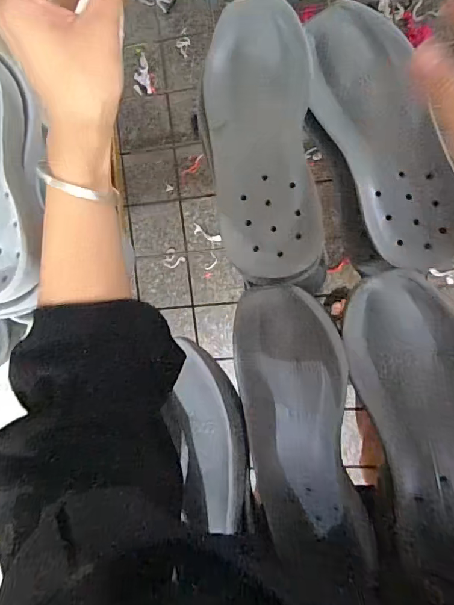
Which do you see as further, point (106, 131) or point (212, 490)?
point (212, 490)

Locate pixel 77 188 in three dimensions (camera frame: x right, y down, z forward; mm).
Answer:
(-98, -76, 261)

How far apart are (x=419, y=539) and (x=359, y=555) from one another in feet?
0.17

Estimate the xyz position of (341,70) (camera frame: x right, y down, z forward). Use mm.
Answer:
(120, -244, 395)

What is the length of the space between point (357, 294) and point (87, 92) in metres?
0.30

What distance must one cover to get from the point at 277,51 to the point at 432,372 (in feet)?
1.14

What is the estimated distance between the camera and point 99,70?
0.23 m

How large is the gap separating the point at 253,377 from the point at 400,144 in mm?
274

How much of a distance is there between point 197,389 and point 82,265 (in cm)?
23.5

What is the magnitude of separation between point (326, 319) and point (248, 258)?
9.0cm

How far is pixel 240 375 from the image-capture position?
46.4 centimetres

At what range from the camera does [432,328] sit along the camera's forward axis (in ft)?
1.38

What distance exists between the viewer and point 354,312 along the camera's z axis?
412mm

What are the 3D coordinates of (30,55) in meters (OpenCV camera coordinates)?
(-0.117, -0.145, 0.216)

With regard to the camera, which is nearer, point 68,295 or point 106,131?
point 106,131

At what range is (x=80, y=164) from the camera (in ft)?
0.83

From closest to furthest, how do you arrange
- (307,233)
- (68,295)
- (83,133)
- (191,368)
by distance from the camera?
(83,133)
(68,295)
(307,233)
(191,368)

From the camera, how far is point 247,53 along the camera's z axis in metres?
0.38

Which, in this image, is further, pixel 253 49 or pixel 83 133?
pixel 253 49

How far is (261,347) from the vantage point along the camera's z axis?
44.5 centimetres

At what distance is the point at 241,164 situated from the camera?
1.275ft

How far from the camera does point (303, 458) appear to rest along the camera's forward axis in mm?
445

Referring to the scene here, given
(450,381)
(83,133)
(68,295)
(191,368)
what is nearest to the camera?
(83,133)
